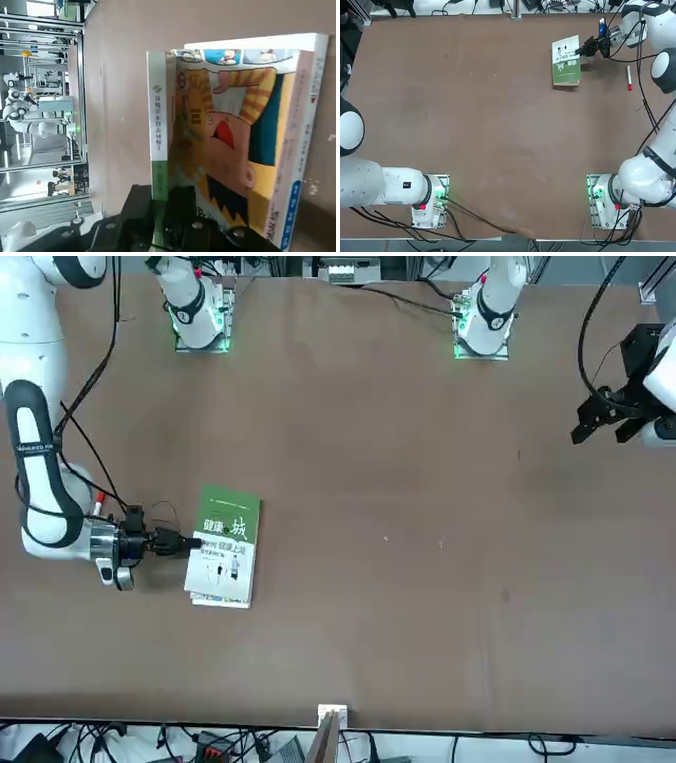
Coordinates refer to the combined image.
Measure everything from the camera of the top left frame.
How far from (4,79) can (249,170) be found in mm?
6818

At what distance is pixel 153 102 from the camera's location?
120mm

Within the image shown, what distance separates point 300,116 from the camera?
15.1cm

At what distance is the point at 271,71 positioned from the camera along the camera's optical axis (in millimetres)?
155

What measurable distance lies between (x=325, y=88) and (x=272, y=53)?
4.1 centimetres

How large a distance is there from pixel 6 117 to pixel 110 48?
2.425 m

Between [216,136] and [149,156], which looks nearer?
[216,136]

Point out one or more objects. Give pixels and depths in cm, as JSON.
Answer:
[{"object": "green book", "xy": [158, 158], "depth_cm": 12.5}, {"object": "orange book", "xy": [238, 158], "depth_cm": 19.2}]

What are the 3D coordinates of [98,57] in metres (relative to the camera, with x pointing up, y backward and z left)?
(0.281, -1.003, 0.284)

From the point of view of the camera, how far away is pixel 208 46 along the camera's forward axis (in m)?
0.226

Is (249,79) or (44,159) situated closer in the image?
(249,79)

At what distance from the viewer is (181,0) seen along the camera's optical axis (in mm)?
320

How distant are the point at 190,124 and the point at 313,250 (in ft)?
0.500

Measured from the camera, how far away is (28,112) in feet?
8.998

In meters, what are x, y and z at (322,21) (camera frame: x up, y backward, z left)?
(0.067, -0.149, -0.099)

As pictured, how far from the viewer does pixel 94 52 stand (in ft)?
3.647

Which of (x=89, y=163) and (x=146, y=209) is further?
(x=89, y=163)

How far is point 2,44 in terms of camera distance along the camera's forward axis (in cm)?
547.1
